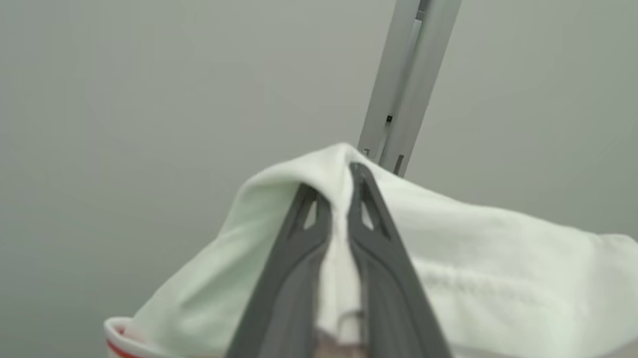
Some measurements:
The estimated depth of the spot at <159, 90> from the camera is 46.4 cm.
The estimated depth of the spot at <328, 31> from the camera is 48.0 cm.
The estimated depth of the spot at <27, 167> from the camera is 46.5 cm.
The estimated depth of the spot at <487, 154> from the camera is 59.8 cm.
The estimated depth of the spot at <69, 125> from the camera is 45.7 cm.
